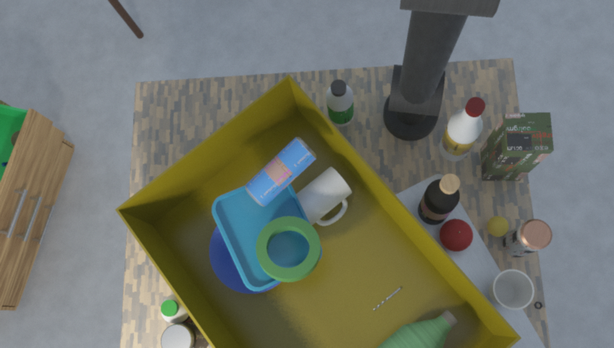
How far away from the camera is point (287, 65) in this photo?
2007 millimetres

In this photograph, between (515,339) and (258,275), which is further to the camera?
(258,275)

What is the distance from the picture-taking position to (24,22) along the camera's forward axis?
7.091 ft

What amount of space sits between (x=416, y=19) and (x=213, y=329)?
25.43 inches

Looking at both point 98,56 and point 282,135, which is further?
point 98,56

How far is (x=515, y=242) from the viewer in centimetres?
99.2

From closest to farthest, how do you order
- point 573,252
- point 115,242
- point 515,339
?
point 515,339 < point 573,252 < point 115,242

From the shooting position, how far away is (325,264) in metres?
1.10

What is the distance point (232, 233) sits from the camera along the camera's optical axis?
1.00 m

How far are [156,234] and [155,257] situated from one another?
151 millimetres

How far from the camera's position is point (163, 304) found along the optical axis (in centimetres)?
100.2

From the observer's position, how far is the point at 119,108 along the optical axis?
2028mm

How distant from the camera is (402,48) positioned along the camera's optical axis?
1.98 metres

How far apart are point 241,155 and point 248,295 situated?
291mm

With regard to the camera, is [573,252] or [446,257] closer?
[446,257]

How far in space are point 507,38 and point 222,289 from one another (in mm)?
1404

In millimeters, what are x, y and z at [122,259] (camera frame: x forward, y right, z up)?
(1883, -625, -288)

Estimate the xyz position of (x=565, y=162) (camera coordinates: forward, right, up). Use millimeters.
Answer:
(1823, 847, 39)

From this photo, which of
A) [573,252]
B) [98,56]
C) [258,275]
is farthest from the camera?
[98,56]

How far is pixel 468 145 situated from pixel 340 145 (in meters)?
0.24

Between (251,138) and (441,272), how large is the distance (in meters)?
0.46

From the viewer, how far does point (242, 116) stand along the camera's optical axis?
1.03 meters

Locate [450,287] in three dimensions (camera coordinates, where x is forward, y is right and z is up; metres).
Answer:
(1.068, 0.276, -0.218)
